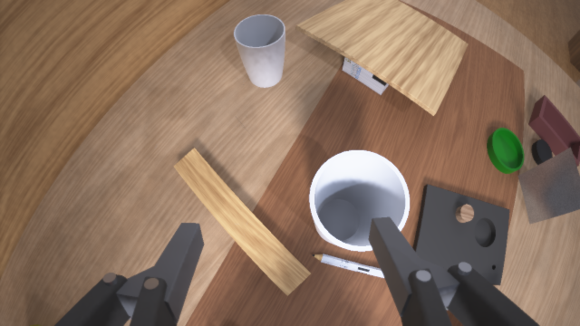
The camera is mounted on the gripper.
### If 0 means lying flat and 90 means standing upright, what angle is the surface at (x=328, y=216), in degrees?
0°.

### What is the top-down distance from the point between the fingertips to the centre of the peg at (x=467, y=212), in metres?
0.180 meters.

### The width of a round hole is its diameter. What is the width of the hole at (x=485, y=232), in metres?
0.032 meters.

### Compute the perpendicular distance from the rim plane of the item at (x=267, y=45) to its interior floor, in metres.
0.065 meters.

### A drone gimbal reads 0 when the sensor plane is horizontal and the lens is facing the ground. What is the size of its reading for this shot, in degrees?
20°.

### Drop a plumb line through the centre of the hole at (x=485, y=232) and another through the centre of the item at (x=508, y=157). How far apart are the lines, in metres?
0.115 meters.

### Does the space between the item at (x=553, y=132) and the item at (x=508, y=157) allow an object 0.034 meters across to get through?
Yes.

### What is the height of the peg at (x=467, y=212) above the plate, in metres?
0.010 meters.

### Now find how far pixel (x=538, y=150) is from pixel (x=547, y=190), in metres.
0.083 meters.

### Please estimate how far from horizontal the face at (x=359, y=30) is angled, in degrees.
12°.

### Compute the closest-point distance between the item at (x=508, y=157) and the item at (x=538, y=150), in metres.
0.033 meters.

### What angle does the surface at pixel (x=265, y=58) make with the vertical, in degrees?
3°.

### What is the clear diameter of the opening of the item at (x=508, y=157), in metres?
0.052 meters.

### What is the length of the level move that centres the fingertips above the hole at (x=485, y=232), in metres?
0.208 meters.

